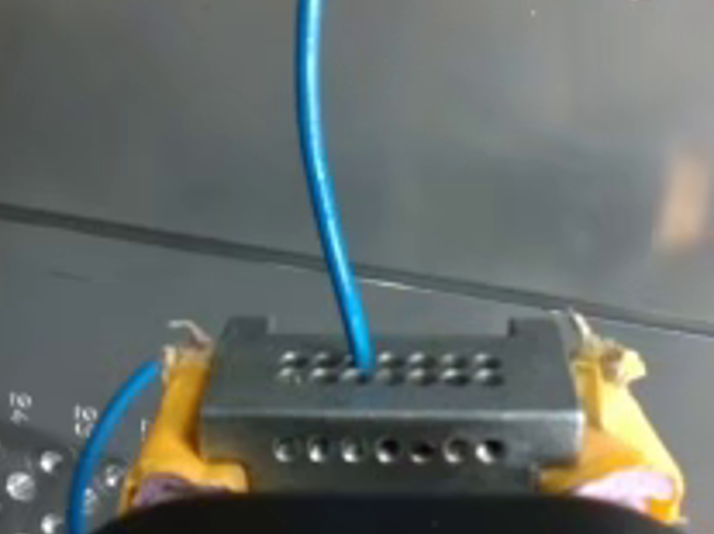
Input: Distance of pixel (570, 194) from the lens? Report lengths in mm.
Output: That's 230 millimeters.
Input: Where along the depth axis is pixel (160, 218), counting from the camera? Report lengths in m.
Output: I'd estimate 0.263 meters.
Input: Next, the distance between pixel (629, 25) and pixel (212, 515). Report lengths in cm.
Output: My estimate is 16.5 centimeters.
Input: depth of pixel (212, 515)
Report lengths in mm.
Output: Pixel (212, 515) sits about 87 millimeters away.
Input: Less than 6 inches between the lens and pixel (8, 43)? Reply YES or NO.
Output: NO
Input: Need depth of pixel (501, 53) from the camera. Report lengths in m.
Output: Looks like 0.228 meters.
